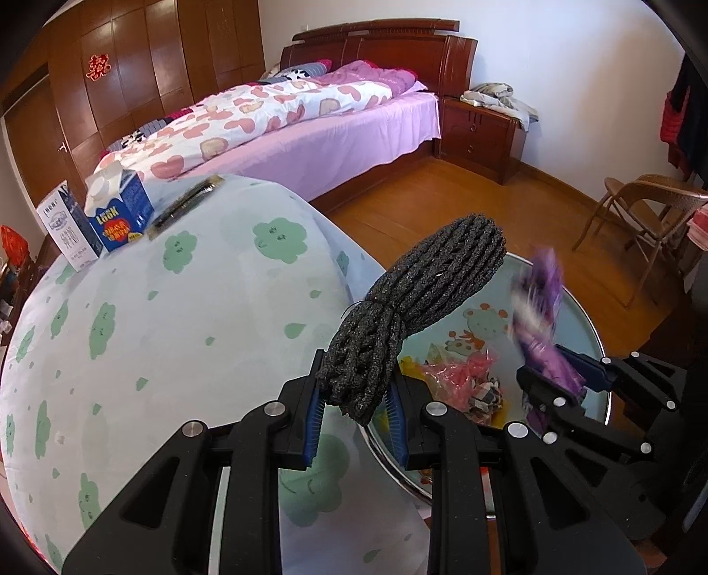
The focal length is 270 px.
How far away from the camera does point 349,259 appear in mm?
374

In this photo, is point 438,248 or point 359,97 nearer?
point 438,248

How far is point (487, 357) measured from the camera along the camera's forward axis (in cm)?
28.4

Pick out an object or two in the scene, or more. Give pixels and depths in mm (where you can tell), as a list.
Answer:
- bin [580, 319]: 182 mm
- nightstand [482, 128]: 1320 mm
- dark flat packet [186, 208]: 285 mm
- bed [310, 115]: 991 mm
- cloud-print cloth [155, 310]: 193 mm
- folding chair [642, 212]

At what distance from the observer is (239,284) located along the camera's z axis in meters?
0.198

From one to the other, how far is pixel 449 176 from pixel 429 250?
166.7 cm

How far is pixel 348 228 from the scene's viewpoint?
1211 mm

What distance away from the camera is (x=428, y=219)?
4.090 ft

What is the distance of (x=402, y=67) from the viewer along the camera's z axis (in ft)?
4.726

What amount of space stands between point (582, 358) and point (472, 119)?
172.5cm

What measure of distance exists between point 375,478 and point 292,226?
20.8cm

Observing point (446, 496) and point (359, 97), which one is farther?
point (359, 97)

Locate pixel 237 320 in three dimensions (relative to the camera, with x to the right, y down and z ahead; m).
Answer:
(-0.081, 0.020, 0.176)

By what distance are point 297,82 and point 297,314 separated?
1762 mm

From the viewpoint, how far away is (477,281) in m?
0.115

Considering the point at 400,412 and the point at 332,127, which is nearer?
the point at 400,412

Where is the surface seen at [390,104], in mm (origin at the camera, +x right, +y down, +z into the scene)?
(194, -989, 1196)

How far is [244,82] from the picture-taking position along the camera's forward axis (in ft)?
8.307
